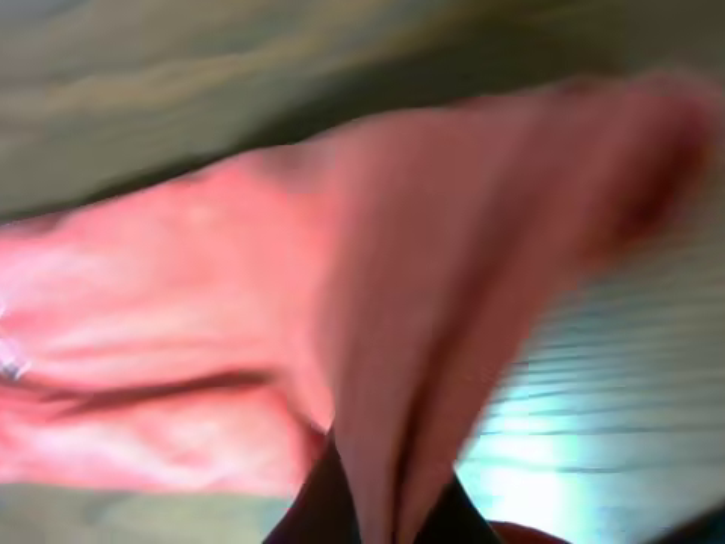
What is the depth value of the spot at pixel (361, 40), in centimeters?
16.7
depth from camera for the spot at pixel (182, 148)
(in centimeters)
20.4
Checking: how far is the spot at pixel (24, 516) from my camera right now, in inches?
13.3
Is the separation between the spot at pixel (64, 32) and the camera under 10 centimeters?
No
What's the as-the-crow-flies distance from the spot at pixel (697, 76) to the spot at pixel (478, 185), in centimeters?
6.9
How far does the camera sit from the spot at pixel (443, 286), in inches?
6.6
